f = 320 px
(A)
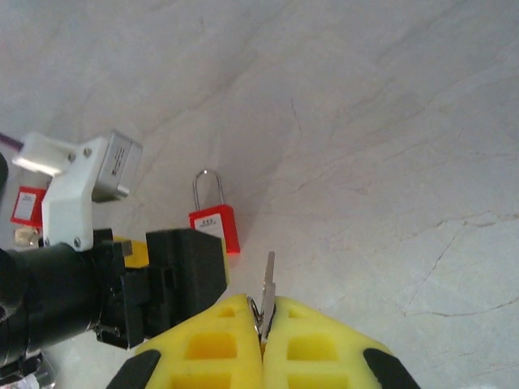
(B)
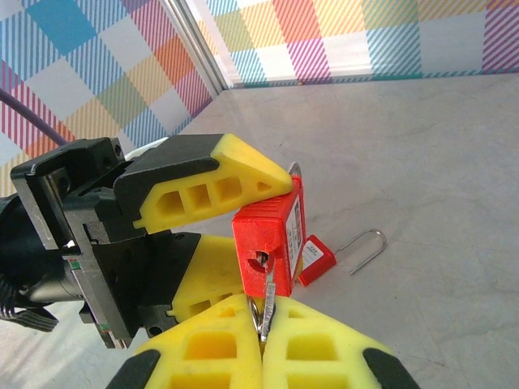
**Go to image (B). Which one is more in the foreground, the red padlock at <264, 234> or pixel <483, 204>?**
The red padlock at <264, 234>.

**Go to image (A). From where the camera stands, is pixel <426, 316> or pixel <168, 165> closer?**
Pixel <426, 316>.

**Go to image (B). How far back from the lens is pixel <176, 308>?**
14 cm.

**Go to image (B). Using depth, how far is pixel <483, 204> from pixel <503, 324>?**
13 cm.

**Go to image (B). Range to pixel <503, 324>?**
25 cm.

